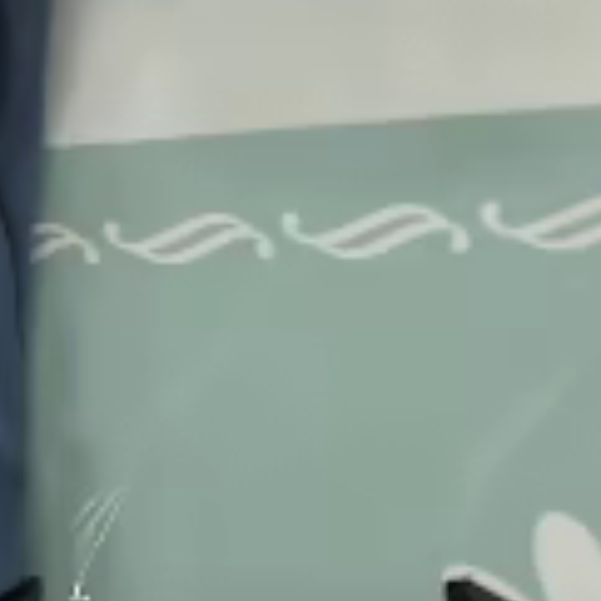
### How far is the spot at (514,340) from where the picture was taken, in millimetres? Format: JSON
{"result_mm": 214}

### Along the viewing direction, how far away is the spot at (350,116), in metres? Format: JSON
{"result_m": 0.205}

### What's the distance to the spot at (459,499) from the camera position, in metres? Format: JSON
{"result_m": 0.231}

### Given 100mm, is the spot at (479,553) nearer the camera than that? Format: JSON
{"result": false}

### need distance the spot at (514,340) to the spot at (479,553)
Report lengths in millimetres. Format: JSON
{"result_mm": 50}

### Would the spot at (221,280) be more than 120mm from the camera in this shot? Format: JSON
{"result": true}

